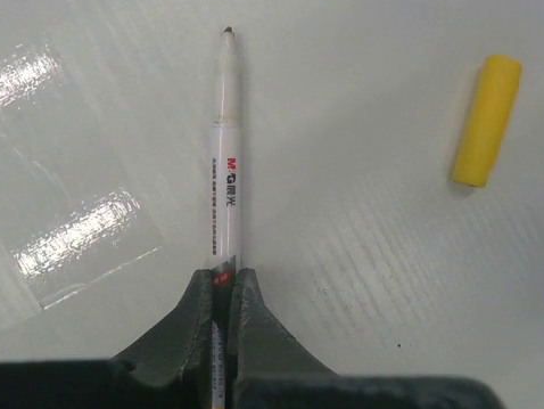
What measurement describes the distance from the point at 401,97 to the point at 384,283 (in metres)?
0.062

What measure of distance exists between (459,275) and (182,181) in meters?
0.100

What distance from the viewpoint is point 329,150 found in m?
0.146

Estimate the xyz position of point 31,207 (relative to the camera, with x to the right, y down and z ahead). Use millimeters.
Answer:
(-78, 1, 139)

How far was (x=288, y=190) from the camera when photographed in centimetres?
14.6

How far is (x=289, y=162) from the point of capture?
145 millimetres

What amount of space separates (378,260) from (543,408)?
3.43 inches

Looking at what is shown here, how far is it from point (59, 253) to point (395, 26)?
0.131 m

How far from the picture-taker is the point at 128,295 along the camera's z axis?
5.75 inches

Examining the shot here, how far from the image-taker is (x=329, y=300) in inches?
6.02

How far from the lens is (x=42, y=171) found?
5.42 inches

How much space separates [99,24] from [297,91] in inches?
2.56

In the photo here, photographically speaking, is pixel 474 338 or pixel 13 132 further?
pixel 474 338

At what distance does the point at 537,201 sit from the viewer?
15.6 centimetres

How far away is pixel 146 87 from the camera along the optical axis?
13.7 cm

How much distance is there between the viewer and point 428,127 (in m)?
0.148

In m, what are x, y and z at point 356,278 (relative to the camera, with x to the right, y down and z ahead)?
(0.029, 0.025, 0.153)

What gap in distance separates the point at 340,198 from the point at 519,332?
0.083 metres

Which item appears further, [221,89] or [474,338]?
[474,338]

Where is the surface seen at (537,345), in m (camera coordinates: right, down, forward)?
(0.096, 0.051, 0.164)
